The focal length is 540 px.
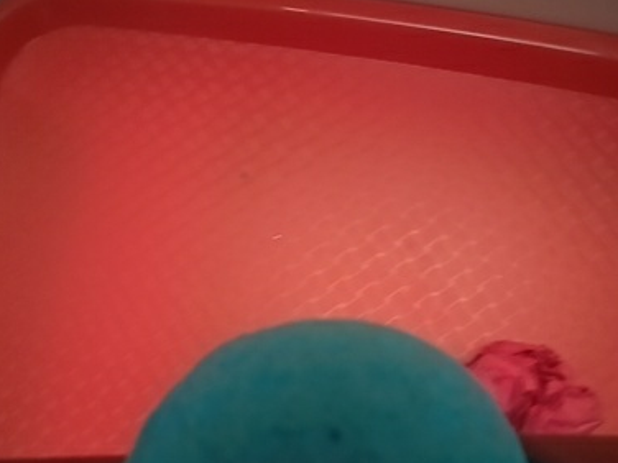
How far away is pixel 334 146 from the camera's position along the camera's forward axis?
0.234 meters

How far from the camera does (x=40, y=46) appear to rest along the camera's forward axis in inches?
10.15

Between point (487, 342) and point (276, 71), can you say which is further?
point (276, 71)

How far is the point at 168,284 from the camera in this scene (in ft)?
0.752

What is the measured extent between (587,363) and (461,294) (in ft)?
0.184

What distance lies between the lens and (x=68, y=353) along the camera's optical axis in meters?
0.228

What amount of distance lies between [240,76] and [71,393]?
0.156m

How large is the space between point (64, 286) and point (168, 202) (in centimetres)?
5.9

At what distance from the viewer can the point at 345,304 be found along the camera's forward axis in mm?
220

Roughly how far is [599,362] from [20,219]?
0.254 metres

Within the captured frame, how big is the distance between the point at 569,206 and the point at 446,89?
0.229ft

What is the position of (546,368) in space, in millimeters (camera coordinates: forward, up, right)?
(180, -46, 81)

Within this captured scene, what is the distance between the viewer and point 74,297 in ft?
0.764

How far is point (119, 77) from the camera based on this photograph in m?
0.250

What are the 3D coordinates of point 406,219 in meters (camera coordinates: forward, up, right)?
(0.224, 0.005, 0.040)

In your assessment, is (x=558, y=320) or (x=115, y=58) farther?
(x=115, y=58)

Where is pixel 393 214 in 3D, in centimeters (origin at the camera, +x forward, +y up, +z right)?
(22.5, 0.7, 3.5)

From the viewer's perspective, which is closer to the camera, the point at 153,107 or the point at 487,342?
the point at 487,342

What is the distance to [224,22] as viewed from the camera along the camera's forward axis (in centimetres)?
24.2

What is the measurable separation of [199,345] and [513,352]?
123 mm

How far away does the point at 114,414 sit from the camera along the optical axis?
221 mm
